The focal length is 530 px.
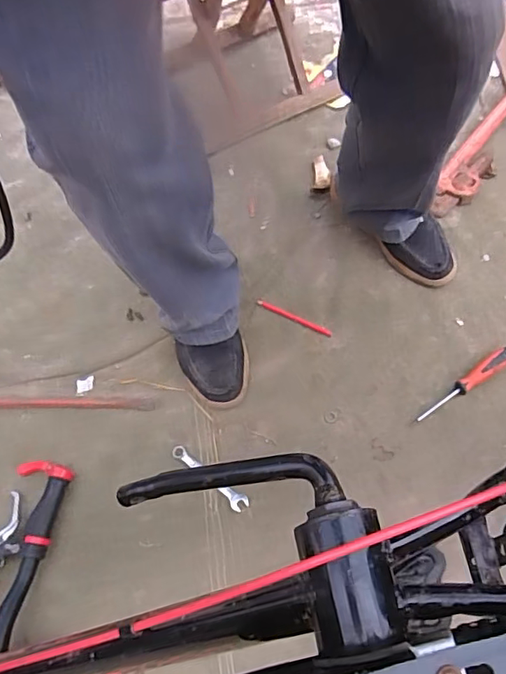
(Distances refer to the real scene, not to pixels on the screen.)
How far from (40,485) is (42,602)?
0.549ft

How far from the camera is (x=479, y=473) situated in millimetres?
722

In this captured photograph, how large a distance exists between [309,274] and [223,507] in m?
0.412

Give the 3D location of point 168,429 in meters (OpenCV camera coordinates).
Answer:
(-0.127, 0.149, 0.831)

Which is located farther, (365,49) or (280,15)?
(280,15)

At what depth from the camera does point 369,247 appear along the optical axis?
3.018 ft

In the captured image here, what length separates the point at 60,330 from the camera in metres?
0.937

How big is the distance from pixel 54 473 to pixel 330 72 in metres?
0.894

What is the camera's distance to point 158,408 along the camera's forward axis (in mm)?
848

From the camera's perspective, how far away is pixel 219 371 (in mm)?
824

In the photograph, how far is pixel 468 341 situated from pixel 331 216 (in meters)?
0.328

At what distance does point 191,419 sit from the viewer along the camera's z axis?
83.9 centimetres

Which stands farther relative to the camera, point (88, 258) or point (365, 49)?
point (88, 258)

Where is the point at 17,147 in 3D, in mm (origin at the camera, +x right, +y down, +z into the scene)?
(-424, -340, 1102)

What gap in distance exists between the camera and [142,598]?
28.90 inches

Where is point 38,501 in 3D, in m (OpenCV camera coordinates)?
(-0.312, 0.251, 0.811)

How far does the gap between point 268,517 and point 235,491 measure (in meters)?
0.065

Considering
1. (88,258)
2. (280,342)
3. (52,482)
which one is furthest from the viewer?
(88,258)

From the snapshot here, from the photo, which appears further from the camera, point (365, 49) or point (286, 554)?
point (286, 554)

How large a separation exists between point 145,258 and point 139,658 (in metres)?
0.378

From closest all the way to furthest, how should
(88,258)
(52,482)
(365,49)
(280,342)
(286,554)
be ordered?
(365,49), (286,554), (52,482), (280,342), (88,258)

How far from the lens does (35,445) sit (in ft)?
2.774

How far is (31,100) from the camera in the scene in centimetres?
44.2
